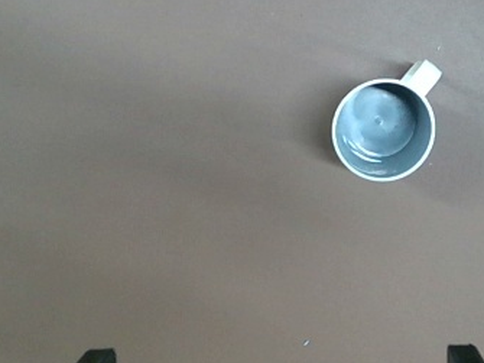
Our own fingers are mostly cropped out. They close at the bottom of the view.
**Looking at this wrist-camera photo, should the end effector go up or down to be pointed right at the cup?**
Up in the wrist-cam view.

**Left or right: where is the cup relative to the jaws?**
I'm going with right.

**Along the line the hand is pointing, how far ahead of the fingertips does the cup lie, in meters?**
0.375 metres in the pointing direction.

